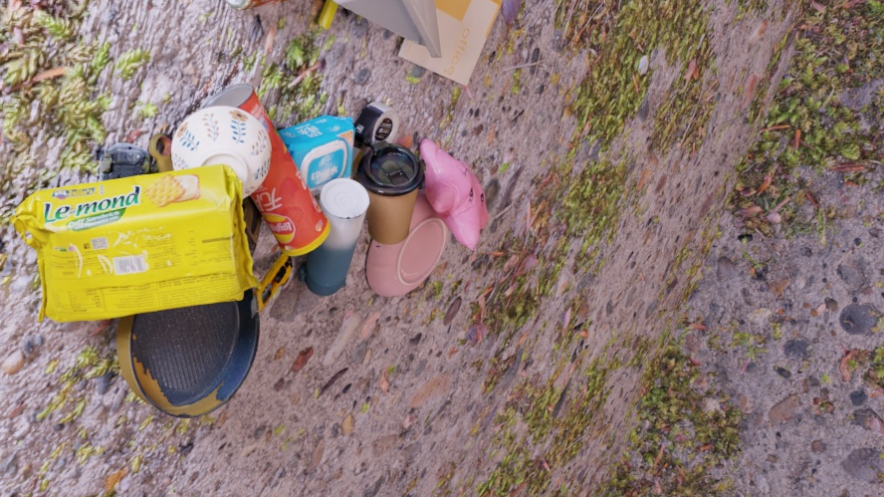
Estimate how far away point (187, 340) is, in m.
1.056
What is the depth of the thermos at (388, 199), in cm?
129.9
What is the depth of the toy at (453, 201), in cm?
144.9
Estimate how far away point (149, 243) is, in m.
0.937
